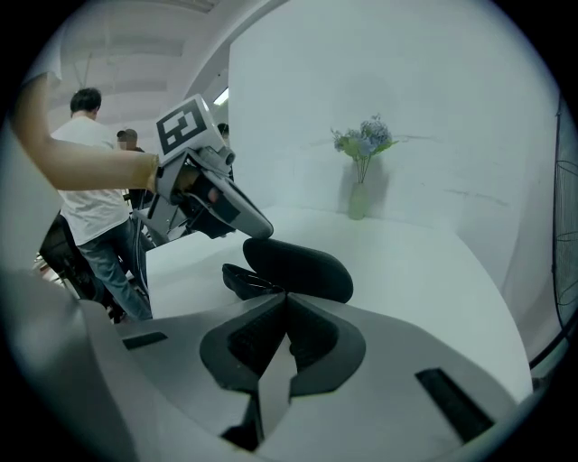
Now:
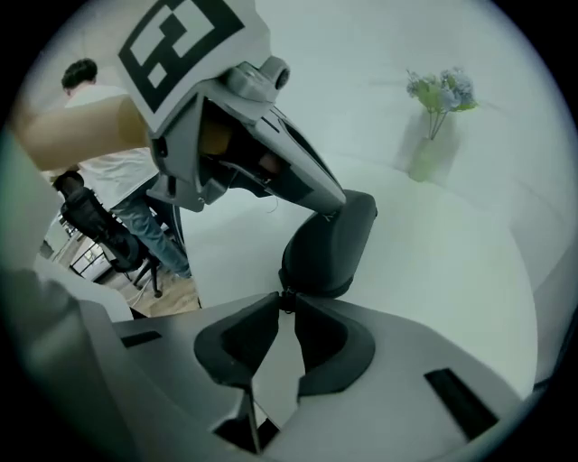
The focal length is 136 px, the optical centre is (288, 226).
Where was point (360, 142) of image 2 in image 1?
[307, 194]
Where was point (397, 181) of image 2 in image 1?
[337, 223]
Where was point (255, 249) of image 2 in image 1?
[204, 289]
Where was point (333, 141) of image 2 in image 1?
[286, 195]
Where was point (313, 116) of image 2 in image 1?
[269, 175]
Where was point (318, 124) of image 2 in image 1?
[273, 181]
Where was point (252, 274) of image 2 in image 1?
[199, 308]
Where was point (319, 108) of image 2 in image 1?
[273, 168]
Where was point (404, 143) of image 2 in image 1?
[341, 190]
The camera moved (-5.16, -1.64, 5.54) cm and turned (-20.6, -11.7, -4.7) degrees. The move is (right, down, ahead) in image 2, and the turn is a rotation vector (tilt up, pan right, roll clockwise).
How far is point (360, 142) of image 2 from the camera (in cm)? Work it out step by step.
Same point in image 1: (307, 194)
Lens distortion: too large to triangulate
Depth ≈ 43.3 cm
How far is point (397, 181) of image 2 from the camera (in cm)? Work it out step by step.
Same point in image 1: (337, 223)
Lens distortion: too large to triangulate
Depth ≈ 30.4 cm
